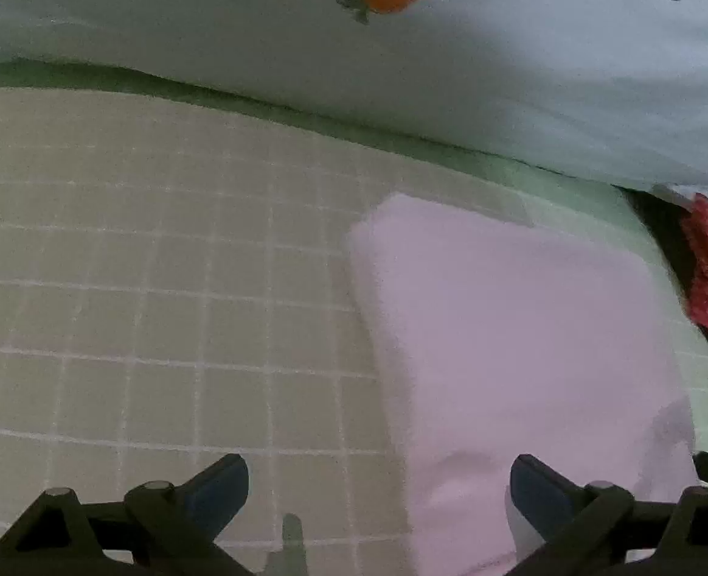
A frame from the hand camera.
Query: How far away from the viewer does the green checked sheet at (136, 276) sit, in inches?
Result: 9.8 inches.
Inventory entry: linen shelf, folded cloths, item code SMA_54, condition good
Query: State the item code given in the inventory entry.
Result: The item code is SMA_54.
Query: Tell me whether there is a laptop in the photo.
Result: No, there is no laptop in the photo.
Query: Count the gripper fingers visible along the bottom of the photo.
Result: There are two gripper fingers.
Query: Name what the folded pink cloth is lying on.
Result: A checked cloth surface
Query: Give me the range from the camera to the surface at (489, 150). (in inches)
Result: 19.2 inches.
